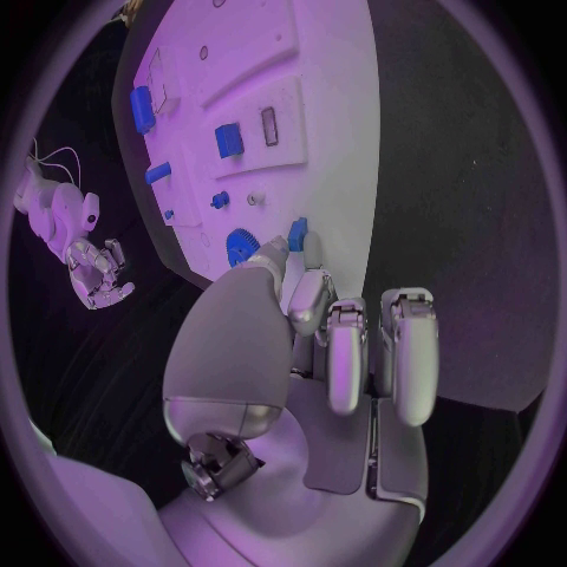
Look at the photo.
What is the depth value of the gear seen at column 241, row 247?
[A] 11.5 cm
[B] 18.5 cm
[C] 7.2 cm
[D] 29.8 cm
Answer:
B
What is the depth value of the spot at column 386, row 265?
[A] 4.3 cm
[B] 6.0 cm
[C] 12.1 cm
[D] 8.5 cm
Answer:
C
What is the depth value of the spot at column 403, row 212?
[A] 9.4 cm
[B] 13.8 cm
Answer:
A
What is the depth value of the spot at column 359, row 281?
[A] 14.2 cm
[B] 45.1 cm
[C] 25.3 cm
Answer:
A
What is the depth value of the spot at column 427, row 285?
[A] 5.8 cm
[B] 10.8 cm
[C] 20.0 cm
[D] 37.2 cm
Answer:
B
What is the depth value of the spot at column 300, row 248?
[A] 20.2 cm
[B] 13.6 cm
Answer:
B
